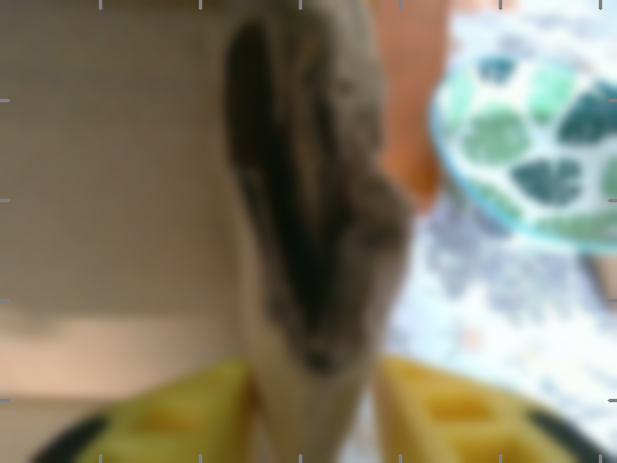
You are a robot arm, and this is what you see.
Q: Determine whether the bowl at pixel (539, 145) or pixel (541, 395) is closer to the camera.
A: Pixel (541, 395).
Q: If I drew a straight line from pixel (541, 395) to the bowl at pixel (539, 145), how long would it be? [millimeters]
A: That's roughly 144 mm.
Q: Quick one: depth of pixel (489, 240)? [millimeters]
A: Somewhere near 212 mm.
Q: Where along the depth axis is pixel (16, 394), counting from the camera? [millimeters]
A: Estimated at 138 mm.
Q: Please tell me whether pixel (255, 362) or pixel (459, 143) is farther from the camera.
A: The farther one is pixel (459, 143).
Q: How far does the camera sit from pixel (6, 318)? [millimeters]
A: I'd estimate 106 mm.
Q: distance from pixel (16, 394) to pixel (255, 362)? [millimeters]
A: Roughly 116 mm.
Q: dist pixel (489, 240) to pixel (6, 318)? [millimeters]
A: roughly 216 mm
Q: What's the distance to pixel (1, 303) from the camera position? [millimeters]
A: Estimated at 101 mm.
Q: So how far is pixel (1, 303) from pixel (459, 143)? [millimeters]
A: Around 222 mm.
